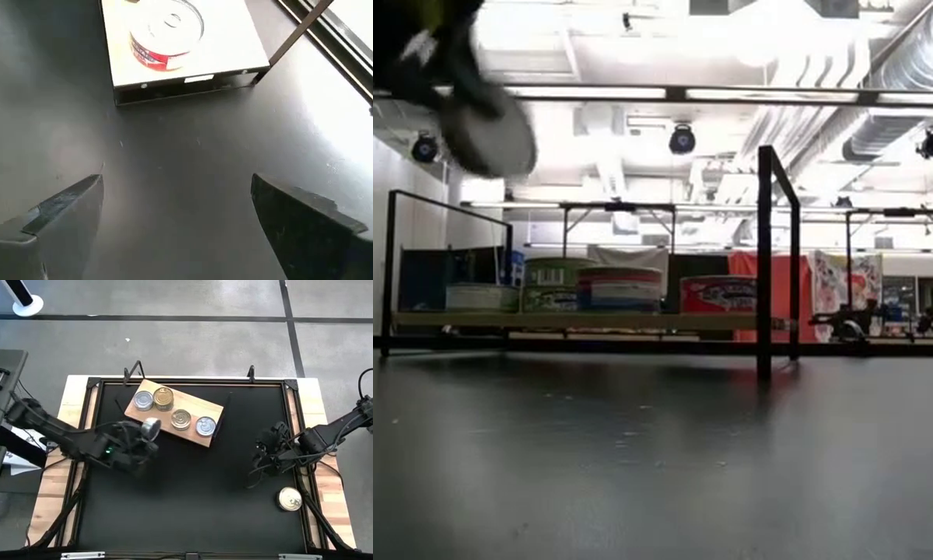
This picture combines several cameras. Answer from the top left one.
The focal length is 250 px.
Distance from the end of the fingers to the red-labelled silver can at pixel (166, 31), please. Round it. Spell it out.
Answer: Twenty-three centimetres.
